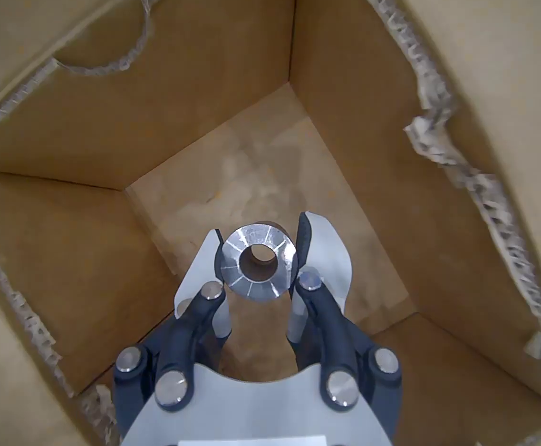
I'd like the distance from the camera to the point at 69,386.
I'd say 11.3 centimetres.
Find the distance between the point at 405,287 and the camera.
It's 24.9 centimetres away.
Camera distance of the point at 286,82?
23.7 centimetres from the camera.
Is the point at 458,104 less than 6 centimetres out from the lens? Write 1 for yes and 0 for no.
0
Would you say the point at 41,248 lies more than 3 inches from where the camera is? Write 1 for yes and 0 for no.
1
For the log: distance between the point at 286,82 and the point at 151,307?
Somewhere around 25.3 centimetres.
